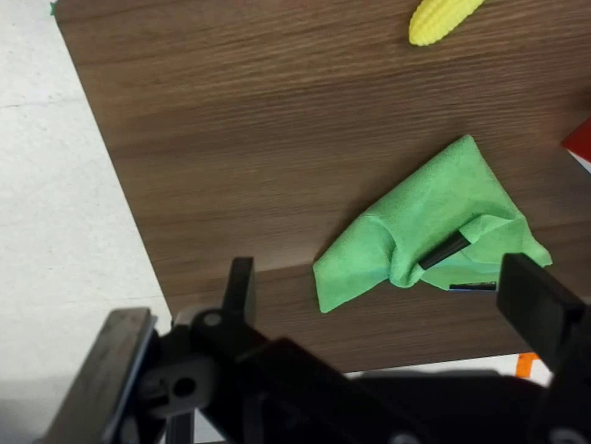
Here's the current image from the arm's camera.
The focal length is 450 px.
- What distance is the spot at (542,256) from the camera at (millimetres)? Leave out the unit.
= 469
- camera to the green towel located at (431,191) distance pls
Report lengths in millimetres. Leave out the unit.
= 438
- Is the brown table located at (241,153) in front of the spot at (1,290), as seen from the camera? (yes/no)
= yes
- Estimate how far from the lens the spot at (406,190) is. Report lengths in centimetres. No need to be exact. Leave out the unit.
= 44
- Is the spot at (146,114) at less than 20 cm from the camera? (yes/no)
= no
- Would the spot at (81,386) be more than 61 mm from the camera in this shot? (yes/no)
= yes
